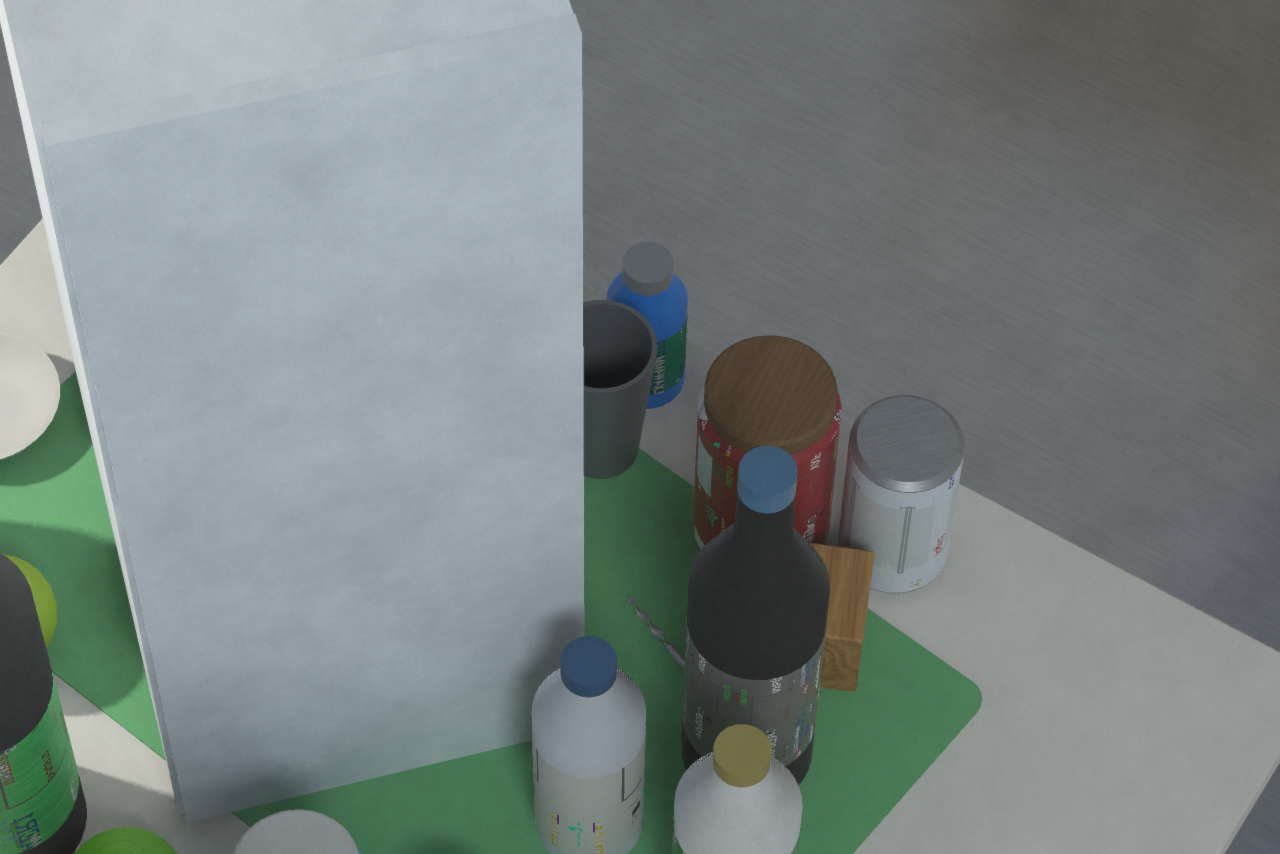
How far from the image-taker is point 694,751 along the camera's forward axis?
2.048m

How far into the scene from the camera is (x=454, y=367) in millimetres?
1751

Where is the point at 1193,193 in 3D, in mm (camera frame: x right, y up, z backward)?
(534, 225, -3483)

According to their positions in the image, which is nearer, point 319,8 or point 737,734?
point 319,8

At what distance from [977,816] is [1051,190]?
4.912ft

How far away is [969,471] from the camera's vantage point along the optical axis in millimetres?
3308

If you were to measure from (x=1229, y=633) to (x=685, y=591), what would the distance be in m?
0.323

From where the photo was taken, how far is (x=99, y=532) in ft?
7.101

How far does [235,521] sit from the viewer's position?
1.811 m

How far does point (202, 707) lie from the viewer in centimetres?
195.6

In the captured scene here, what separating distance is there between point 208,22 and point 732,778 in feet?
1.696

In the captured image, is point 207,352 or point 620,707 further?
point 620,707

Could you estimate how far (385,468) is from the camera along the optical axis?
1.809 meters

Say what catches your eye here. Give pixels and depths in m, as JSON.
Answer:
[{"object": "can", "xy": [902, 489], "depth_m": 2.050}, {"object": "bottle", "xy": [588, 753], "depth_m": 1.936}]

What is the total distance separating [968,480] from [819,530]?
1193mm

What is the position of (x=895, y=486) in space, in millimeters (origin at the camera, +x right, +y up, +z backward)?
(145, -34, -2050)

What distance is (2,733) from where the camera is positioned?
1.897m
